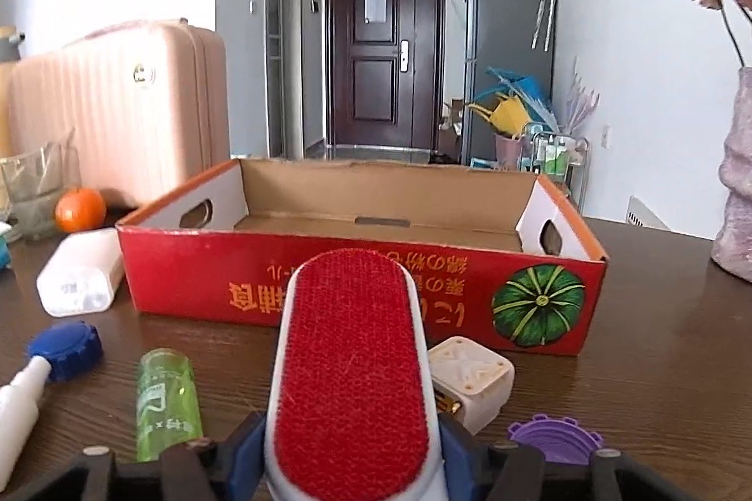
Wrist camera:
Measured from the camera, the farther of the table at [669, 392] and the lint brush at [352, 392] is the table.
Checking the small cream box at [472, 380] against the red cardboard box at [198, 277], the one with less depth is the small cream box.
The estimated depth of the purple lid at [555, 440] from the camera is 20.0 cm.
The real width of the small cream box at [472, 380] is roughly 4.8 cm.
